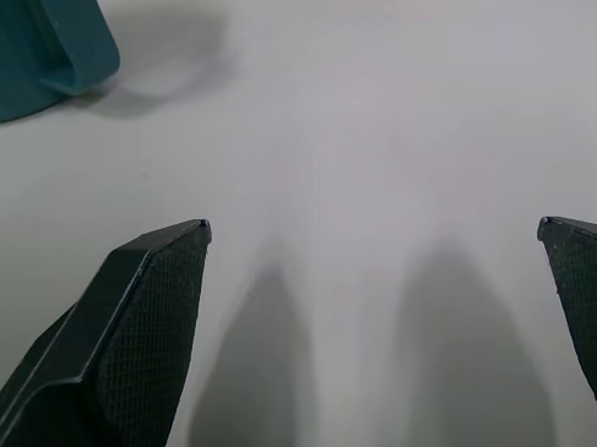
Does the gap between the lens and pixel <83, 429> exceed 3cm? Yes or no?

Yes.

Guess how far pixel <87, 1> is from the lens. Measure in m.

About 0.179m from the camera.

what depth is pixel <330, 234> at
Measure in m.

It's roughly 0.139m from the lens.

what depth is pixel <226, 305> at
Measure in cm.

12.3cm from the camera.

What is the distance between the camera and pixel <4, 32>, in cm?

17.4cm from the camera.

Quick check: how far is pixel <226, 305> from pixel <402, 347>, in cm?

I'd say 4.5cm.

